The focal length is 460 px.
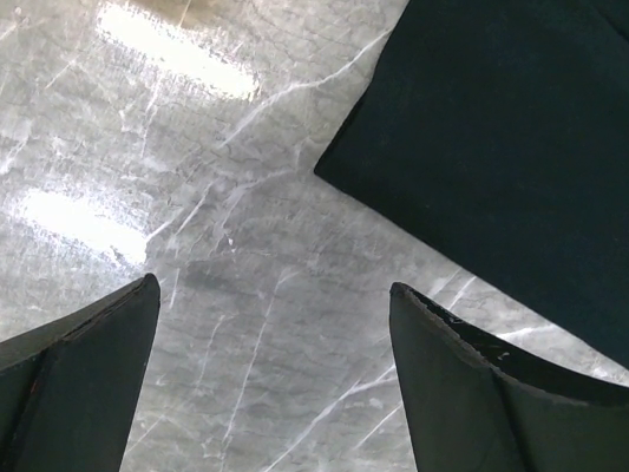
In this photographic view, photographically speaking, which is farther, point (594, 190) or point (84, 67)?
point (594, 190)

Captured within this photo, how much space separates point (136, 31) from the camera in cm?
18.8

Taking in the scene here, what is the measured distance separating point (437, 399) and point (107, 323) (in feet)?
0.253

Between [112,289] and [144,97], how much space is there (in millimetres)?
89

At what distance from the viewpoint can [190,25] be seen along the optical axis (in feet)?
0.628

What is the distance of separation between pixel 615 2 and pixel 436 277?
0.155 metres

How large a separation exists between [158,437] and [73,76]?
17.8 cm

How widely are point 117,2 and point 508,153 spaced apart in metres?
0.190

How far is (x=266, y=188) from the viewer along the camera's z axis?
0.214 metres

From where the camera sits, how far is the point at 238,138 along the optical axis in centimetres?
20.6

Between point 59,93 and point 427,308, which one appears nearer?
point 427,308

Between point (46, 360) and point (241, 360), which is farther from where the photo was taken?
point (241, 360)

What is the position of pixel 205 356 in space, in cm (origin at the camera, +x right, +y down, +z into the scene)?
(-5.4, 6.0, 22.7)

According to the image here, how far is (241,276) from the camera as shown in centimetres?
22.1

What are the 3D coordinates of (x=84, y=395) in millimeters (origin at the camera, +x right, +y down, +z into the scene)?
(-49, 34, 95)

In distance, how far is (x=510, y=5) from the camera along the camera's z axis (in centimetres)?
21.5

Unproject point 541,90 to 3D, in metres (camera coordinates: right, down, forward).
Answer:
(0.109, -0.070, 0.227)

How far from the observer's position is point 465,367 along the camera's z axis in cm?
8.6

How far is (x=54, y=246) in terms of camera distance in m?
0.200

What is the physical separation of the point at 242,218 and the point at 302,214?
0.029 m

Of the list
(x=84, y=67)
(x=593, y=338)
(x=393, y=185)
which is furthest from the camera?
(x=593, y=338)

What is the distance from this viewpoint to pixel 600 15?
22.4 centimetres

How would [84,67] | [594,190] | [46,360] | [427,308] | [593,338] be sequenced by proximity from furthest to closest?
[593,338] → [594,190] → [84,67] → [427,308] → [46,360]
